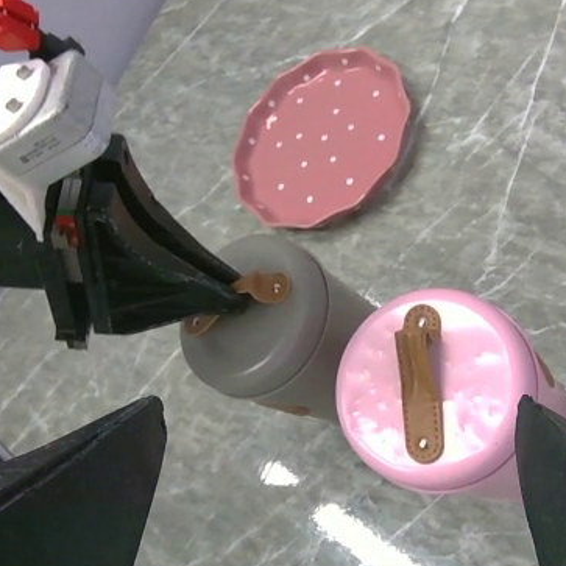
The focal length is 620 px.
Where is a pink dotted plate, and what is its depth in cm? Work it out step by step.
Location: (323, 137)
Edges: (257, 215), (389, 61)
Span in pixels = √((389 − 257)² + (215 − 61)²) = 203 px
Physical span ≈ 19.3 cm
Depth = focal length × physical span ÷ span in pixels = 620 × 19.3 ÷ 203 = 58.9 cm
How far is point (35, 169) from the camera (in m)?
0.245
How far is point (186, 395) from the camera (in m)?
0.605
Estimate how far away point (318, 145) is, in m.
0.605
